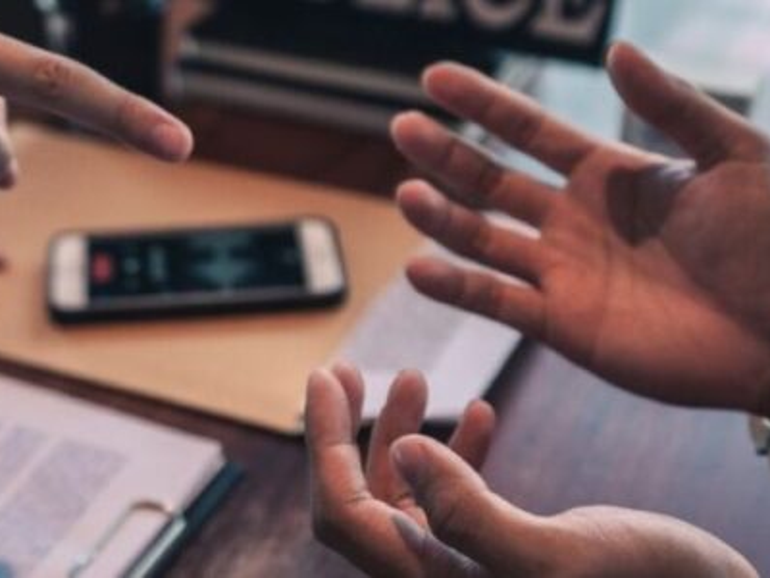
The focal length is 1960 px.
### Report the depth difference of the spot at pixel column 499, row 27 with respect to the spot at pixel column 16, row 476. In centimeters, please. Use a full sentence.
The difference in camera distance, the spot at pixel column 499, row 27 minus the spot at pixel column 16, row 476, is 27 cm.

### How far is the spot at pixel column 499, row 27 from the smartphone at column 195, row 272? In centimeters, please. Use a full sentence.
The distance separating the spot at pixel column 499, row 27 and the smartphone at column 195, row 272 is roughly 26 cm.

### What's the straight distance from the spot at pixel column 453, row 162 over to the spot at pixel column 16, row 476? In centimeters, please. Use a full sentence.
A string stretched from the spot at pixel column 453, row 162 to the spot at pixel column 16, row 476 would measure 24 cm.

### Is it more than 200 cm from the camera to the smartphone at column 195, row 272? Yes or no?
no

### camera to the spot at pixel column 453, row 162 distance pls
In centimeters, please. Use a full sentence.
The range from the camera to the spot at pixel column 453, row 162 is 88 cm.

